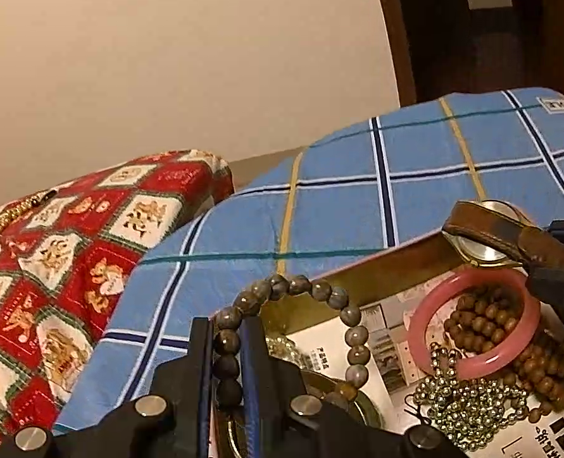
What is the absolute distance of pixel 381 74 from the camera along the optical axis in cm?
124.6

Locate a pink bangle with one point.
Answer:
(475,322)

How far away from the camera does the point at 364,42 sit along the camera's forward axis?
1.174 metres

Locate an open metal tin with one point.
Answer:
[352,293]

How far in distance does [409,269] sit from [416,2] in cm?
282.2

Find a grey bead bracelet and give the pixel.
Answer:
(314,300)

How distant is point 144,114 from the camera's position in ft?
4.329

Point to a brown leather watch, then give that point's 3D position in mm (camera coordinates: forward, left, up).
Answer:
[488,233], at (147, -87, -2)

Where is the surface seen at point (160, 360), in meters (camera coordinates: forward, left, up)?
(0.232, 0.076, -0.086)

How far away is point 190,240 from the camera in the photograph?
0.313m

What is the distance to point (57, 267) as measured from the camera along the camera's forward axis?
35.4 cm

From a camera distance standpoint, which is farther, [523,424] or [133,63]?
[133,63]

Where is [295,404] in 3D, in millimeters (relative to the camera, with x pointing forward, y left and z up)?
(81, -4, -39)

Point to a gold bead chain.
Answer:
[469, 410]

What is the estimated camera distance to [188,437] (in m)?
0.070

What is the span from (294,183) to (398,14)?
1.084 m

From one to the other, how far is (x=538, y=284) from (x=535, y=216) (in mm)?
151

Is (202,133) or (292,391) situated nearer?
(292,391)

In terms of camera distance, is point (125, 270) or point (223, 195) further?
point (223, 195)

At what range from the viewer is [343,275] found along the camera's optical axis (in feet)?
0.693

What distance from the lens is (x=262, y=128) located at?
1377 mm

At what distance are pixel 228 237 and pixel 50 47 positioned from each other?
4.307 ft
